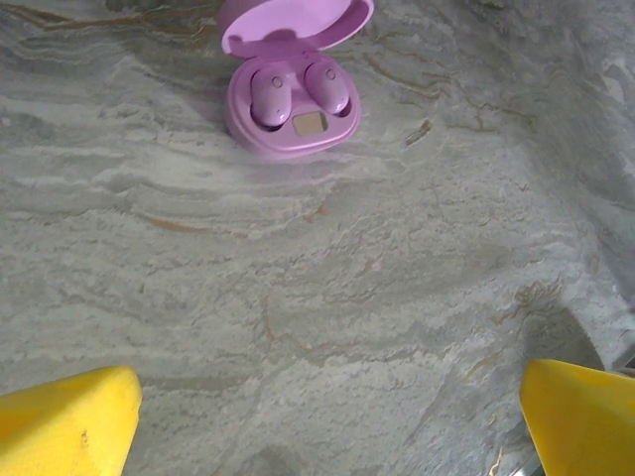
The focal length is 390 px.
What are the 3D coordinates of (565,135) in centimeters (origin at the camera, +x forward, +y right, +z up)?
(28.1, 17.7, 7.5)

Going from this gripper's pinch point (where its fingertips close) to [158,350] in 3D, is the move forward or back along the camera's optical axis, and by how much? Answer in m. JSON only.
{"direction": "forward", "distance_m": 0.044}

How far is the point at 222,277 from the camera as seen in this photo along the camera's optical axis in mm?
151

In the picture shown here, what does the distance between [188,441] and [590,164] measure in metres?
0.324

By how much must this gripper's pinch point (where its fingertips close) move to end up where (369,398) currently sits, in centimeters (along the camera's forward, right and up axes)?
(8.3, 2.0, -3.8)

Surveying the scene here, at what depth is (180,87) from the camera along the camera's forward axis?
151 mm

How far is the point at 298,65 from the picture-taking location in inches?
6.20

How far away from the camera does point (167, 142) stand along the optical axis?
14.7 centimetres

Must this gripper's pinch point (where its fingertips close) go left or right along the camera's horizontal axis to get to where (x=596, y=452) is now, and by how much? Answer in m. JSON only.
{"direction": "right", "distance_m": 0.048}

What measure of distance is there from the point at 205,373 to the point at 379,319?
82 mm

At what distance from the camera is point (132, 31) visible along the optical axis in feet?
0.476

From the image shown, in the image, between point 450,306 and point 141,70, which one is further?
point 450,306

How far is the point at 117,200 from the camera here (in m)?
0.136

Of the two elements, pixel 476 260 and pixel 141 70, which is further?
pixel 476 260

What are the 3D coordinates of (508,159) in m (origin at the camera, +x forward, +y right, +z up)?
(0.245, 0.118, 0.050)

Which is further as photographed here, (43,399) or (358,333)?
(358,333)

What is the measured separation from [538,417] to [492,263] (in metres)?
0.152

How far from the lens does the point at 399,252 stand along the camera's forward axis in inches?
7.65

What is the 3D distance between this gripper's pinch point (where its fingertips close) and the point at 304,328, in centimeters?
7.3

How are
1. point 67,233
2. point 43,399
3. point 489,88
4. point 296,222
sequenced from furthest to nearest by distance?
point 489,88 > point 296,222 > point 67,233 > point 43,399

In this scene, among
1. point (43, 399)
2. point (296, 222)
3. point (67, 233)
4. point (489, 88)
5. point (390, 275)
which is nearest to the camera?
point (43, 399)

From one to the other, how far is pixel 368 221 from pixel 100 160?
0.114m

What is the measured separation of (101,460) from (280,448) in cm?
8.8

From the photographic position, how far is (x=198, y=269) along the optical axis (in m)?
0.147

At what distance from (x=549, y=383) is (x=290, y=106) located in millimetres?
121

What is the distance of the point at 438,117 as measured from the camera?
21.9cm

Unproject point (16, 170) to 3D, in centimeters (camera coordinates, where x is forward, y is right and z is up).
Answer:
(12.3, -9.8, 2.2)
